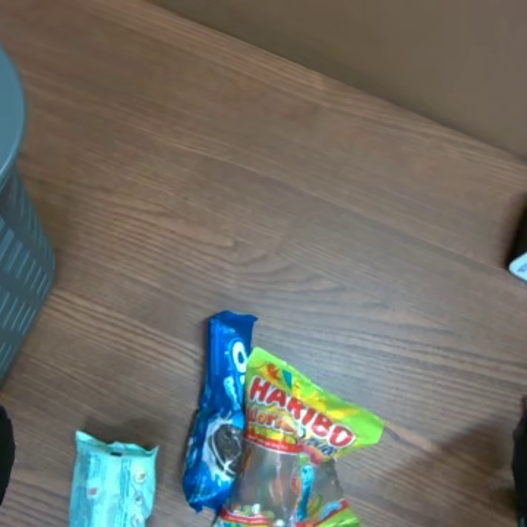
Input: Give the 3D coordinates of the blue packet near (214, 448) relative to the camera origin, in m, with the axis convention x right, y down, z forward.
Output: (-0.040, 0.170, 0.441)
